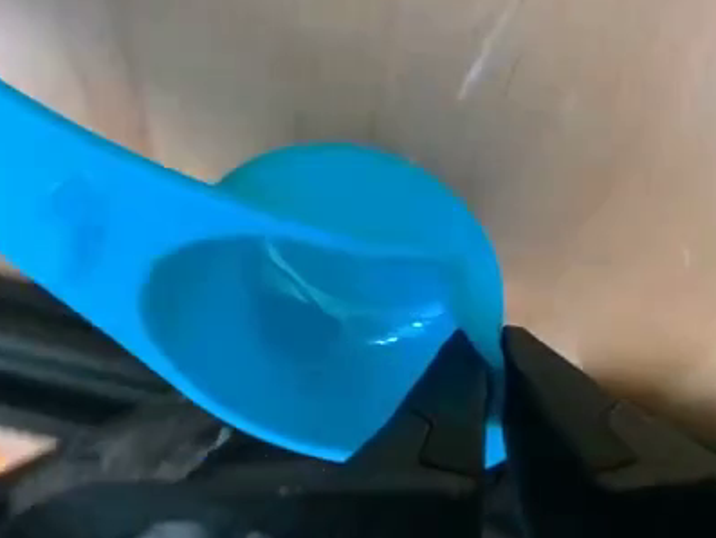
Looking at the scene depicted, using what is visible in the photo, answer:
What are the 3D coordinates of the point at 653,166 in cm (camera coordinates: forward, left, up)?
(10.1, -5.4, 1.9)

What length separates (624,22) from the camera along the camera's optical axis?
0.276 ft

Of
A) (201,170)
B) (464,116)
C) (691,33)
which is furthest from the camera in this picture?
(201,170)

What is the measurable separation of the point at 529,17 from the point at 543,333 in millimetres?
82

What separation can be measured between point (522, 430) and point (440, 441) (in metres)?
0.025

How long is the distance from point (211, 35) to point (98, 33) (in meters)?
0.022

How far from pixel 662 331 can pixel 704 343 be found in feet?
0.037

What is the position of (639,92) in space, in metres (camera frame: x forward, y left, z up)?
(0.091, -0.047, 0.029)

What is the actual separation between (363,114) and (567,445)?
70 millimetres

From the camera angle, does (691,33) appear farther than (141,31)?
No

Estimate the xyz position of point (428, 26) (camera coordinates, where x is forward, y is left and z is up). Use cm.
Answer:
(9.3, -1.1, 3.9)

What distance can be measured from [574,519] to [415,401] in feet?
0.076

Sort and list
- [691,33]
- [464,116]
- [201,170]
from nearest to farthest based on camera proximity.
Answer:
1. [691,33]
2. [464,116]
3. [201,170]

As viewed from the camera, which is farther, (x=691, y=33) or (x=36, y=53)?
(x=36, y=53)

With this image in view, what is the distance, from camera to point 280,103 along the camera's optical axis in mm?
112

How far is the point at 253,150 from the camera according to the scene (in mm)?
123

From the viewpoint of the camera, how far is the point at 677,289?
0.398 feet

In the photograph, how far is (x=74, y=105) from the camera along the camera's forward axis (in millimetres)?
127

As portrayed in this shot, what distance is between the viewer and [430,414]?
7.0cm

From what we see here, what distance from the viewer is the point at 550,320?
0.459 ft

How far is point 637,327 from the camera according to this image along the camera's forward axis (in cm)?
13.4

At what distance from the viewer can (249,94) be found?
11.2 cm

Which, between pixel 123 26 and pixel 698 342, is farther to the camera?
pixel 698 342
